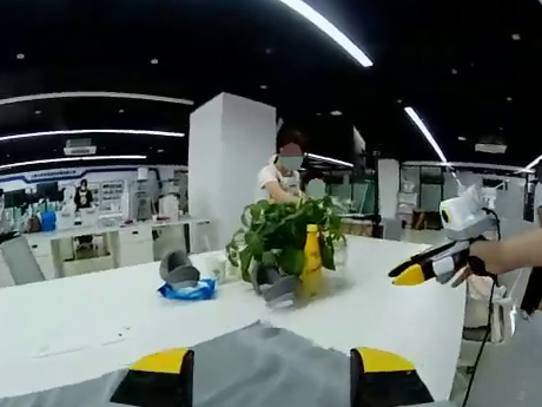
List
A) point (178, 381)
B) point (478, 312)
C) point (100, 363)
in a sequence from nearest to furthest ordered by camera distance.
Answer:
1. point (178, 381)
2. point (100, 363)
3. point (478, 312)

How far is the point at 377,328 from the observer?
47.3cm

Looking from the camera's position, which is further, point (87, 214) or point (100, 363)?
point (87, 214)

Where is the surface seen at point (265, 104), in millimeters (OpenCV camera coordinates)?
(-99, -1656, 3936)

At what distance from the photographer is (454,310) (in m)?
0.50

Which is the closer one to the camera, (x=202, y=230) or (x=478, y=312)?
(x=478, y=312)

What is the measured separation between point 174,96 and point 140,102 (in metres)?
0.64

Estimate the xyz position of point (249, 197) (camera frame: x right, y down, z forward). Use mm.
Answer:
(-319, -89, 3647)

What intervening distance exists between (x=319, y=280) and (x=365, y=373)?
65.0 cm

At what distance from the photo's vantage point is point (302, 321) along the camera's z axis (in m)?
0.54

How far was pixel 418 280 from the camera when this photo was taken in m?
0.31

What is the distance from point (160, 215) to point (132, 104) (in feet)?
7.12

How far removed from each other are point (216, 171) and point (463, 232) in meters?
3.37

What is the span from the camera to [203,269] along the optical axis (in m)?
0.96

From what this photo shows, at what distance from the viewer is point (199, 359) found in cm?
37.9

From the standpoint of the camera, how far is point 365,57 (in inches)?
85.52

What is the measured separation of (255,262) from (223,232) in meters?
2.68

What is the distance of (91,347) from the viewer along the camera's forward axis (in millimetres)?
355

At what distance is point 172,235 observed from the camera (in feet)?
12.95

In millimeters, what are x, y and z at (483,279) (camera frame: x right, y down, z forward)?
(846, 265, 686)

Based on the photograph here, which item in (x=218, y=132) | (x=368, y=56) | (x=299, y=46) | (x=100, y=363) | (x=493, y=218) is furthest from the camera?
(x=218, y=132)

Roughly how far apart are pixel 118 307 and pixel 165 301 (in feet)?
0.48
